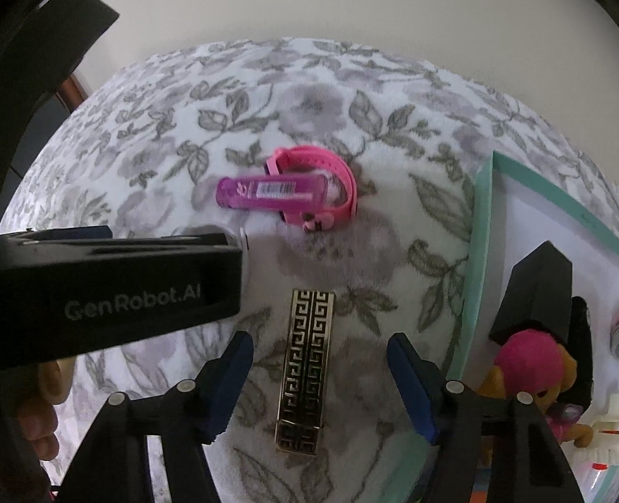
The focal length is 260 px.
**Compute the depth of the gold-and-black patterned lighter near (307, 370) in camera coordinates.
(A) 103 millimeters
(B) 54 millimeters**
A

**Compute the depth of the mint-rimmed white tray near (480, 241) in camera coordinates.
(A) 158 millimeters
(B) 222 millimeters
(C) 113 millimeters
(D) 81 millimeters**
C

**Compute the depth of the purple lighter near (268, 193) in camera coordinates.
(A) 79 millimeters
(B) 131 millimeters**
B

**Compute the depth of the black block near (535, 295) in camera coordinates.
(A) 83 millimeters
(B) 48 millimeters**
A

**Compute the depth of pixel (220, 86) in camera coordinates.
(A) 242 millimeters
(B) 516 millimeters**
A

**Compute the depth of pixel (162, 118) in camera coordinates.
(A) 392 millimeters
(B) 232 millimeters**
B

